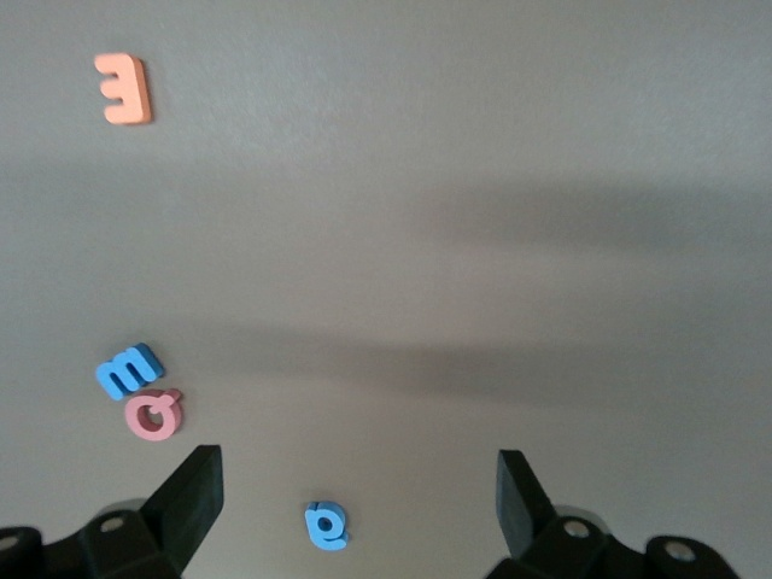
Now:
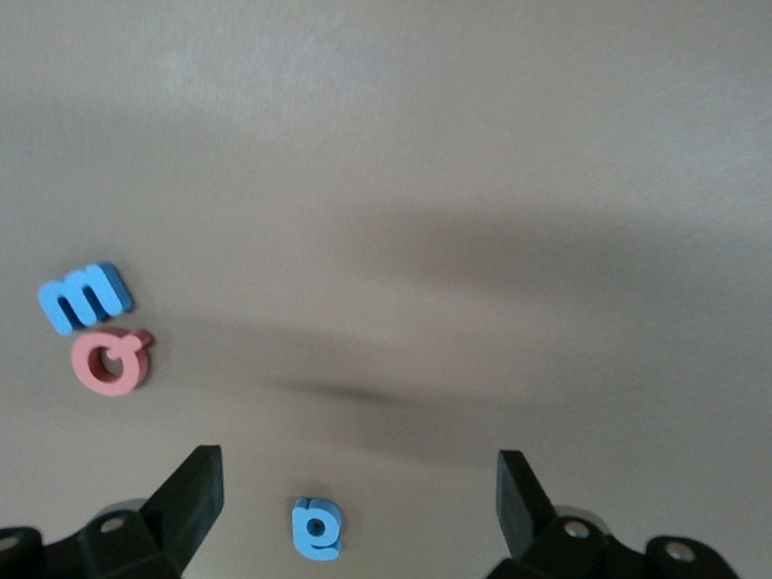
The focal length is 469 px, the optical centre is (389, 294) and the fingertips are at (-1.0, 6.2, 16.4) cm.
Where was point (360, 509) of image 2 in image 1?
[361, 507]
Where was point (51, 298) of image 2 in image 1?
[105, 374]
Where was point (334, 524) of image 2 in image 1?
[339, 520]
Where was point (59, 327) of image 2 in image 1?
[113, 395]
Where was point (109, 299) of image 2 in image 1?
[145, 370]
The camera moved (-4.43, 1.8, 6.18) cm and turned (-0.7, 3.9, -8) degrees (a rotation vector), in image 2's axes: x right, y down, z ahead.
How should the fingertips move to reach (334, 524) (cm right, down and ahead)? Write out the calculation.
Same point in image 1: (339, 520)
Lens distortion: small
Without the rotation = (339, 520) rotated by (0.7, -3.9, 8) degrees = (276, 504)
Parallax in x = 276 - 334 = -58 px
Pixels from centre = 276 - 389 = -113 px
Depth = (focal length × move right - pixels from centre × move ahead) / parallax = (469 × (-4.43) - (-113) × 6.18) / (-58) = (-2077.67 - (-698.34)) / (-58) = -1379.33 / (-58) = 23.8 cm
Right of the camera = (x - centre x) × depth / focal length = (334 - 389) × 23.8 / 469 = -2.8 cm
Down from the camera = (y - centre y) × depth / focal length = (524 - 294) × 23.8 / 469 = 11.7 cm
Offset = (right, down, depth) - fingertips = (-2.8, 11.7, 23.8) - (-1.0, 6.2, 16.4) = (-1.8, 5.5, 7.4) cm
Is that point where the fingertips would close? no
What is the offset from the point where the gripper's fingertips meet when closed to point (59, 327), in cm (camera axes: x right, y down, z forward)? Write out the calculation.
Same point in image 1: (113, 395)
Lens distortion: small
Without the rotation = (113, 395) rotated by (0.7, -3.9, 8) degrees = (57, 350)
Parallax in y = 350 - 327 = 23 px
Pixels from centre = 350 - 294 = 56 px
Depth = (focal length × move down - pixels from centre × move ahead) / parallax = (469 × 1.8 - 56 × 6.18) / 23 = (844.2 - 346.08) / 23 = 498.12 / 23 = 21.7 cm
Right of the camera ≈ -15.5 cm
Down from the camera ≈ 1.5 cm
Offset = (right, down, depth) - fingertips = (-15.5, 1.5, 21.7) - (-1.0, 6.2, 16.4) = (-14.5, -4.7, 5.3) cm
Is that point where the fingertips would close? no
